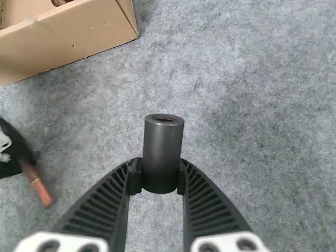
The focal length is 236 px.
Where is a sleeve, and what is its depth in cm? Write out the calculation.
Pixel: (163, 149)
Edge pixels: (158, 193), (165, 114)
Size in the image = sqrt((165 - 158)^2 + (193 - 114)^2) = 79 px
Real size: about 4.2 cm
Distance from the camera = focal length * real size / size in the image = 236 * 4.2 / 79 = 12.5 cm
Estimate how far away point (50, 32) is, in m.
0.23
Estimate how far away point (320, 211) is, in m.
0.18
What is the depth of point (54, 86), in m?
0.28
